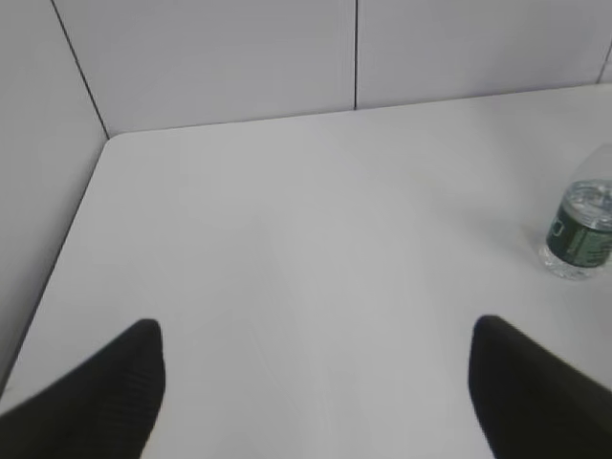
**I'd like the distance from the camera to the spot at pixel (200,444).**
about 38.1 centimetres

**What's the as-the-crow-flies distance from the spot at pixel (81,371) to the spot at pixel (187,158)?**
about 63.0 centimetres

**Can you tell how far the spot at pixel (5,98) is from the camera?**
about 50.9 centimetres

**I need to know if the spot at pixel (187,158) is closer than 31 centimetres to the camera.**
no

